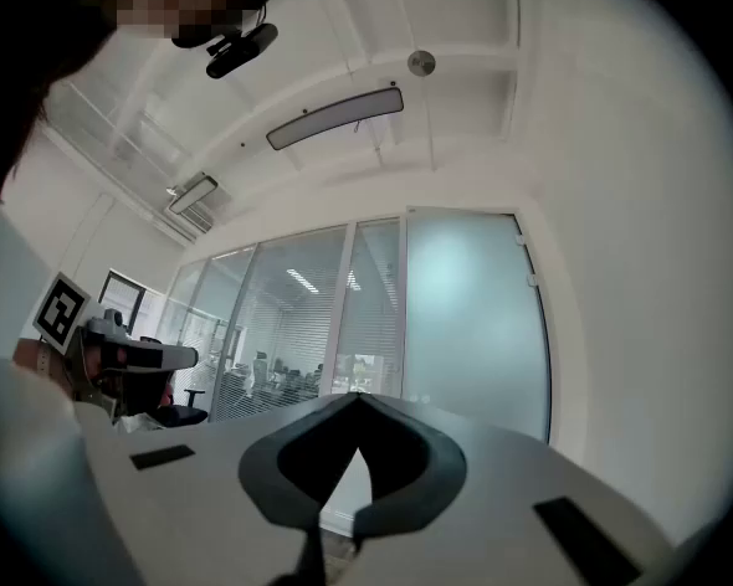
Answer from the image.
> Hey, which is nearer the camera, point column 218, row 410 or point column 341, row 178? Use a full sentence.
Of point column 341, row 178 and point column 218, row 410, the one nearer the lens is point column 218, row 410.
> What's the 3D distance point column 308, row 386 to point column 341, row 178? Measure in m. Reply in plain English.
Straight-line distance, point column 308, row 386 to point column 341, row 178: 2.27 m.
> For this image, determine the depth of point column 257, row 332. Measure in m. Use a full sentence.
Point column 257, row 332 has a depth from the camera of 1.48 m.
